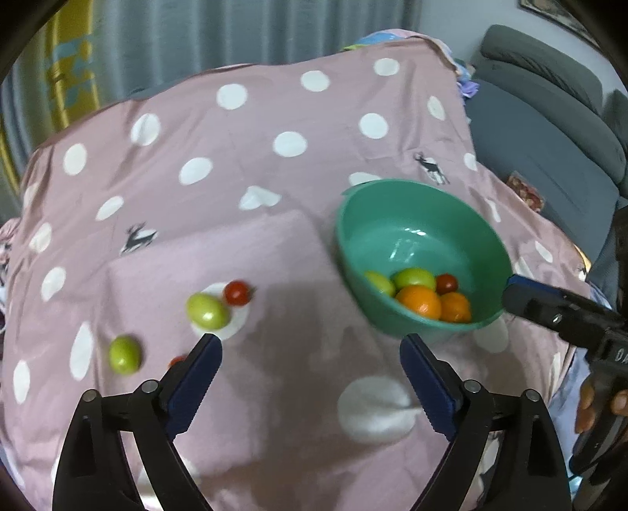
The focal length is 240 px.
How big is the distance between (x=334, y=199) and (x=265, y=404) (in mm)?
306

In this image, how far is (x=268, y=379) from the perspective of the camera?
0.659 ft

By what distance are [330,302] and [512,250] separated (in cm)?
40.0

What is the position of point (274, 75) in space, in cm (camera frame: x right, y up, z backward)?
(-8.6, 45.4, -43.0)

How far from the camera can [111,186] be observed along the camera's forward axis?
14.33 inches

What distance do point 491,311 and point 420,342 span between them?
16.1 cm

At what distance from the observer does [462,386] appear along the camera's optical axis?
66 millimetres

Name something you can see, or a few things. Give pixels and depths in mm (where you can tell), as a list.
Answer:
- grey sofa [549, 137]
- red tomato [237, 293]: 238 mm
- green bowl [345, 220]
- pink dotted cloth [274, 118]: 450 mm

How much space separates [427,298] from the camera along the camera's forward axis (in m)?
0.190

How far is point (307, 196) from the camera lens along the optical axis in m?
0.373

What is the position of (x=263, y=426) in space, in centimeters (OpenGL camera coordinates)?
(-4.1, -13.6, -17.4)

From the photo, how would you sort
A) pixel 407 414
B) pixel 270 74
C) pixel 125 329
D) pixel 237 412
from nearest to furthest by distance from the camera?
1. pixel 407 414
2. pixel 237 412
3. pixel 125 329
4. pixel 270 74

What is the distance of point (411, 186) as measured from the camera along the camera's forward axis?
0.283 m

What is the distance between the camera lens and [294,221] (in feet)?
0.967

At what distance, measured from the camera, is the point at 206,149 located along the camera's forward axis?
0.417 meters

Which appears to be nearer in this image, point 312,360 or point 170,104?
point 312,360

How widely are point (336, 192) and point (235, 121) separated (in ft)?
0.910

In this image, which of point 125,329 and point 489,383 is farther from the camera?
point 125,329
